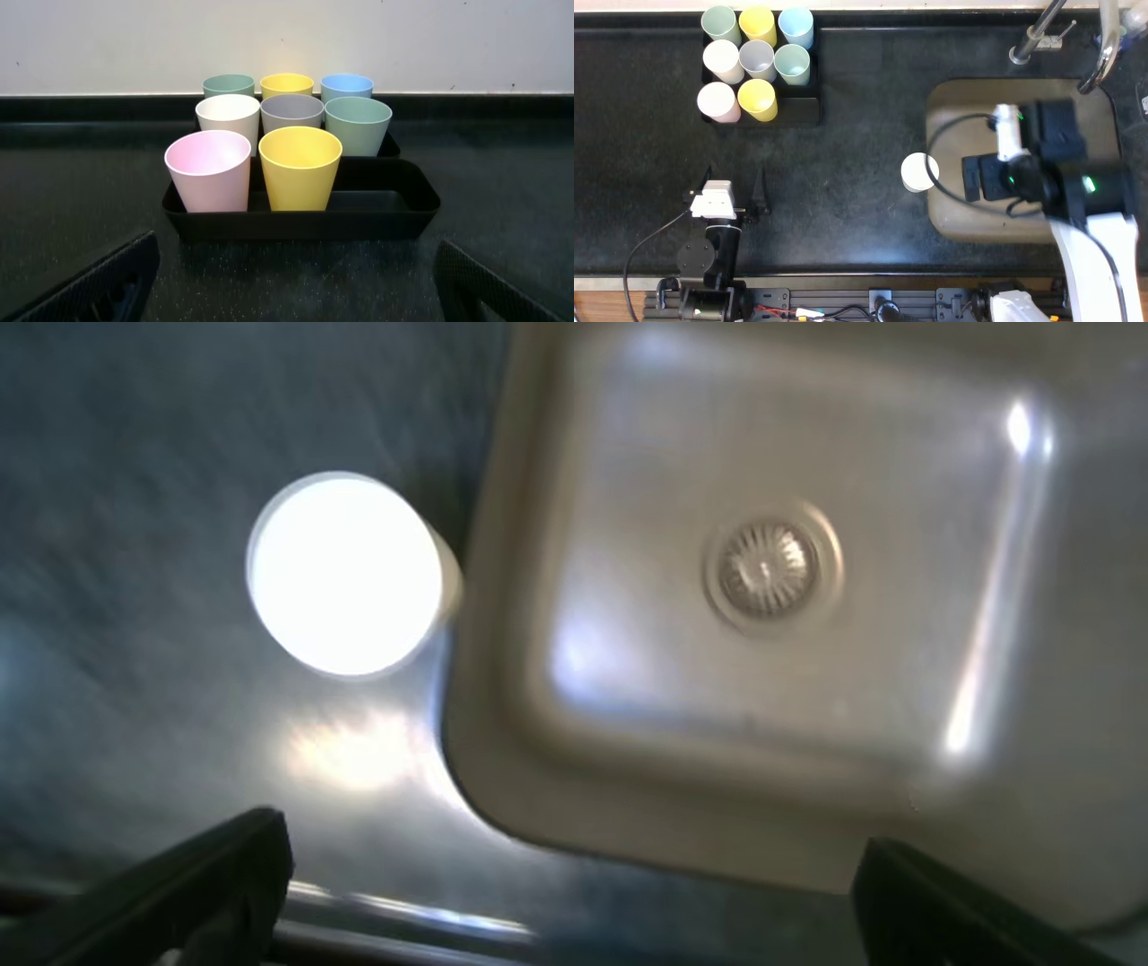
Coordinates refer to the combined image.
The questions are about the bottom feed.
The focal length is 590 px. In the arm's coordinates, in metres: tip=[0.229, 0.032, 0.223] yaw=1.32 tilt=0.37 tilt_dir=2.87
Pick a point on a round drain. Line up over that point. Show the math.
Round drain: pixel (774, 567)
Spot straight below the gripper: (571, 656)
Offset right in the picture ≈ 0.105 m
Offset up in the picture ≈ 0.050 m
Picture right, in the arm's axes = (cos(yaw), sin(yaw)) = (cos(1.32), sin(1.32)) = (0.248, 0.969)
Picture up, in the arm's axes = (-sin(yaw), cos(yaw)) = (-0.969, 0.248)
Move = offset right · picture right + offset up · picture up = 0.105 · (0.248, 0.969) + 0.050 · (-0.969, 0.248) = (-0.022, 0.114) m
New position = tip + move = (0.229, 0.032) + (-0.022, 0.114) = (0.207, 0.146) m
Distance to move = √((-0.022)² + 0.114²) = 0.116 m
Lined up to begin with (within 0.02 m)? 0.116 ≥ 0.02, so no
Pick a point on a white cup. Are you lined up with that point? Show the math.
White cup: pixel (345, 574)
Spot straight below the gripper: (571, 656)
Offset right in the picture ≈ -0.086 m
Offset up in the picture ≈ 0.042 m
Picture right, in the arm's axes = (cos(yaw), sin(yaw)) = (cos(1.32), sin(1.32)) = (0.248, 0.969)
Picture up, in the arm's axes = (-sin(yaw), cos(yaw)) = (-0.969, 0.248)
Move = offset right · picture right + offset up · picture up = -0.086 · (0.248, 0.969) + 0.042 · (-0.969, 0.248) = (-0.062, -0.073) m
New position = tip + move = (0.229, 0.032) + (-0.062, -0.073) = (0.167, -0.041) m
Distance to move = √((-0.062)² + (-0.073)²) = 0.096 m
Lined up (within 0.02 m)? 0.096 ≥ 0.02, so no
